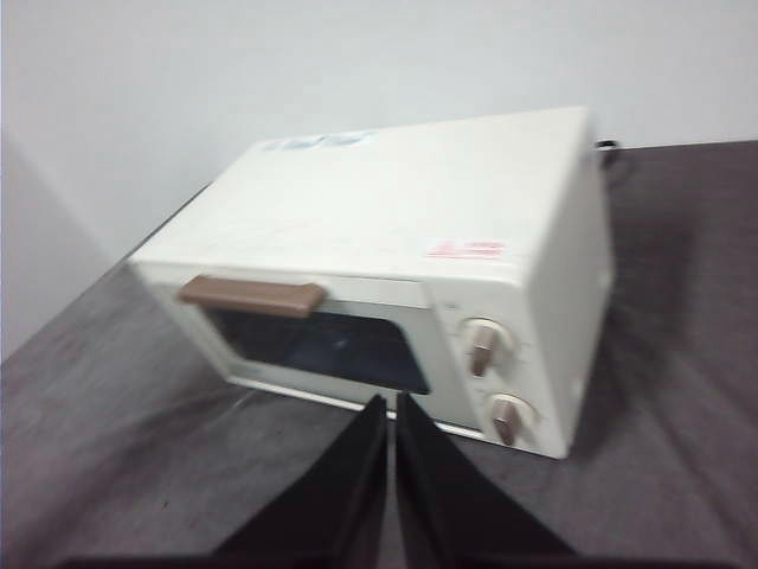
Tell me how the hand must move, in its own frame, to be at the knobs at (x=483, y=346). Right by 0.056 meters, then down by 0.078 meters, then forward by 0.177 meters
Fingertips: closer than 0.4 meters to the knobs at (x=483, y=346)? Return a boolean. True
